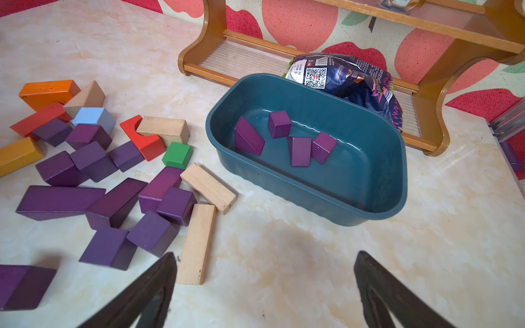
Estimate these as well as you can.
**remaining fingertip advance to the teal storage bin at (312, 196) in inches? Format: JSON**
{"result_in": 3.5}

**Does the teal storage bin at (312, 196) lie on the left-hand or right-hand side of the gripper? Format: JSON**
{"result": "right"}

